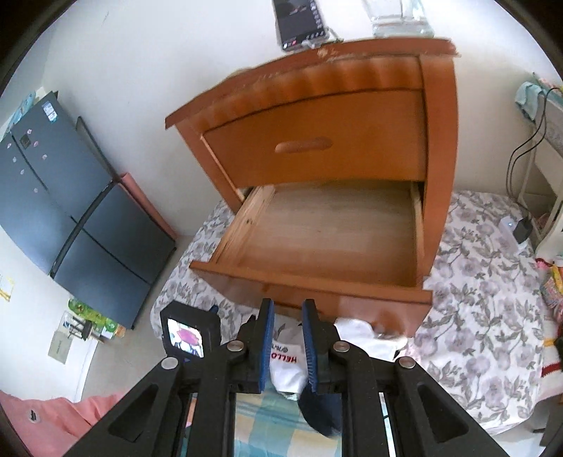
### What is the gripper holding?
It isn't clearly holding anything; its fingers are apart, with cloth behind them.

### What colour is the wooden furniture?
Brown

### Work out how much farther the drawer located at (327, 239) lies from the camera than the spot located at (286, 366) does. (in cm) Digits only.
12.9

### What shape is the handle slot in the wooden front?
It is a long, narrow slot with rounded ends.

